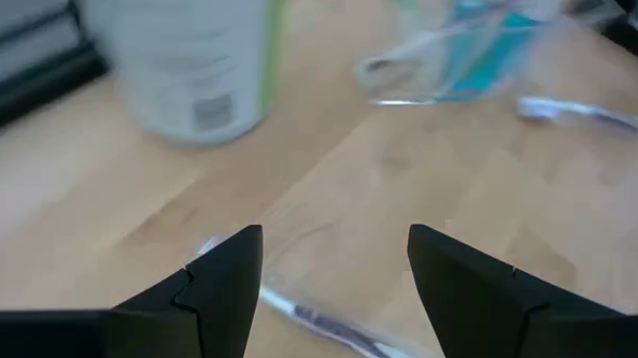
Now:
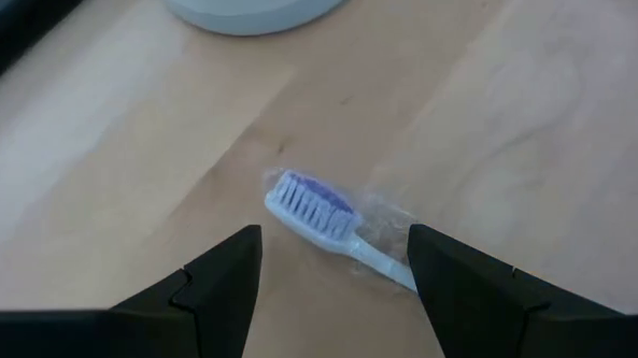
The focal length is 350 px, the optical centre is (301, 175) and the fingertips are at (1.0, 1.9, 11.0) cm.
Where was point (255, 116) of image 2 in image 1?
[176, 194]
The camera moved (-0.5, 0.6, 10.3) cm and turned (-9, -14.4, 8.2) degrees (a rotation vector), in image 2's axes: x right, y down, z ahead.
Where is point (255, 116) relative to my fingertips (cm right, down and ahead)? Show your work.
In image 1: (176, 194)
Lens distortion: small
Without the rotation = (176, 194) rotated by (9, 14.4, -8.2) degrees = (269, 150)
Disparity in y = 150 - 116 = 34 px
Pixels from centre = 150 - 175 = -25 px
Depth = (focal length * move down - pixels from centre * move ahead) / disparity = (350 * 0.6 - (-25) * 10.3) / 34 = (210 - (-257.5)) / 34 = 467.5 / 34 = 13.8 cm
Right of the camera = (x - centre x) * depth / focal length = (255 - 301) * 13.8 / 350 = -1.8 cm
Down from the camera = (y - centre y) * depth / focal length = (116 - 175) * 13.8 / 350 = -2.3 cm
Offset = (right, down, depth) - fingertips = (-1.8, -2.3, 13.8) - (1.0, 1.9, 11.0) = (-2.8, -4.2, 2.8) cm
If I closed now, would that point be between the fingertips? no
